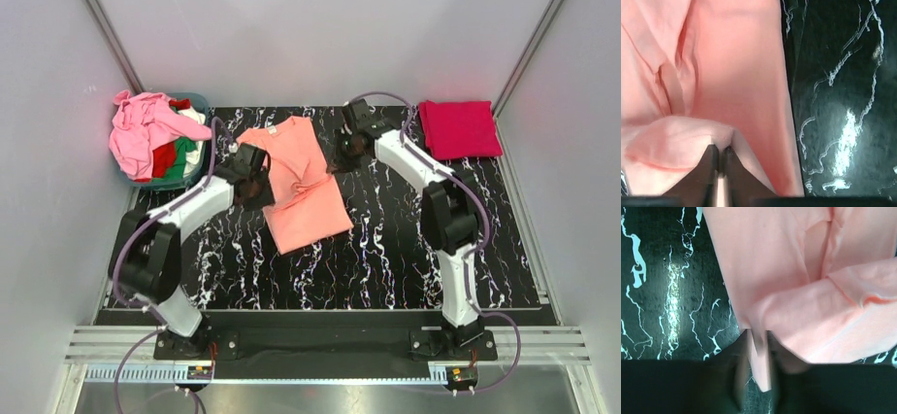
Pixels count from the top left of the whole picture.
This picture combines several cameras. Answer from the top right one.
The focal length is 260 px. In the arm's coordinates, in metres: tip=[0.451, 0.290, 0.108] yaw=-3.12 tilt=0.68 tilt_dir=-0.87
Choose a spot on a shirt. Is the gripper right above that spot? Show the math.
Shirt: at (727, 53)
Spot straight below the gripper: (768, 105)
Offset right in the image ~ -0.035 m
Offset up in the image ~ 0.043 m
Image right, in the arm's axes = (cos(yaw), sin(yaw)) = (cos(-3.12), sin(-3.12)) = (-1.000, -0.022)
Image up, in the arm's axes = (-sin(yaw), cos(yaw)) = (0.022, -1.000)
Move = offset right * image right + offset up * image up = -0.035 * (-1.000, -0.022) + 0.043 * (0.022, -1.000) = (0.036, -0.042) m
New position = tip + move = (0.451, 0.290) + (0.036, -0.042) = (0.487, 0.248) m
Distance to move = sqrt(0.036**2 + (-0.042)**2) = 0.055 m
Lined up (within 0.02 m)? 0.055 >= 0.02, so no
